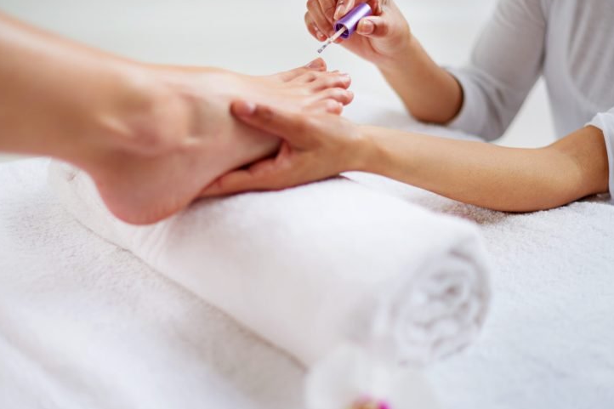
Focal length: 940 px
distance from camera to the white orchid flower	57 cm
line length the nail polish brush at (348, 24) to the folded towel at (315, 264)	35 cm
